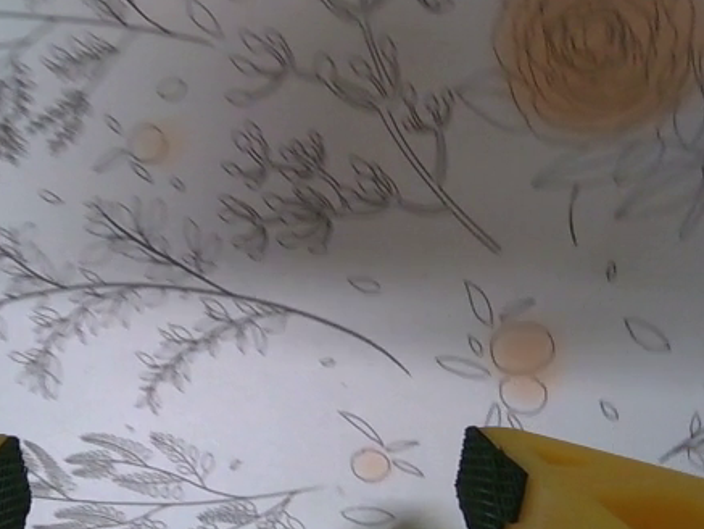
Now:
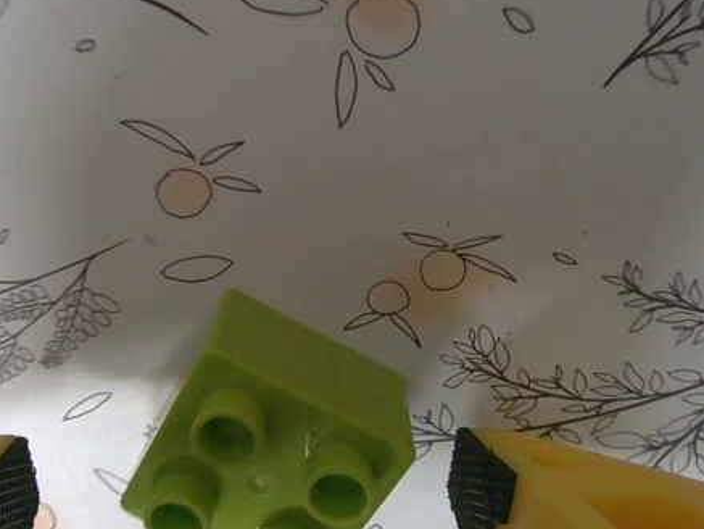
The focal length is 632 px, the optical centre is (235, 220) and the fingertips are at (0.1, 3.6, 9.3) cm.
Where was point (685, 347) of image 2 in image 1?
out of view
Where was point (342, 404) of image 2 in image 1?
out of view
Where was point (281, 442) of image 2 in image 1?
out of view
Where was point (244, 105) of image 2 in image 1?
[423, 420]
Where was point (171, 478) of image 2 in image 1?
out of view
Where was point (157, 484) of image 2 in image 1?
out of view
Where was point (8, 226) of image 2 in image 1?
[241, 459]
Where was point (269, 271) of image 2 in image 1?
out of view
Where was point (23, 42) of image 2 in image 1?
[286, 350]
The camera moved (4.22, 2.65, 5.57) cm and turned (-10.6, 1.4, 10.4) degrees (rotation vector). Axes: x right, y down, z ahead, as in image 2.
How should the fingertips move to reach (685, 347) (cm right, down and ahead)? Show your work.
Same point in image 1: out of view, so can't triangulate
Depth ≈ 9.1 cm
Right of the camera ≈ 6.6 cm
Down from the camera ≈ 1.9 cm
Offset = (right, down, depth) − fingertips = (6.6, 1.9, 9.1) − (0.1, 3.6, 9.3) = (6.5, -1.7, -0.2) cm
If I closed now, would that point be between the fingertips? no
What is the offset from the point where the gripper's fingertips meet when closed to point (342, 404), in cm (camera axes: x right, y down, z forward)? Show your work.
Same point in image 1: out of view, so can't triangulate
Depth ≈ 8.4 cm
Right of the camera = (x − centre x) × depth / focal length = (342 − 235) × 8.4 / 632 = 1.4 cm
Down from the camera = (y − centre y) × depth / focal length = (404 − 220) × 8.4 / 632 = 2.4 cm
Offset = (right, down, depth) − fingertips = (1.4, 2.4, 8.4) − (0.1, 3.6, 9.3) = (1.3, -1.2, -0.9) cm
If I closed now, would that point be between the fingertips? maybe
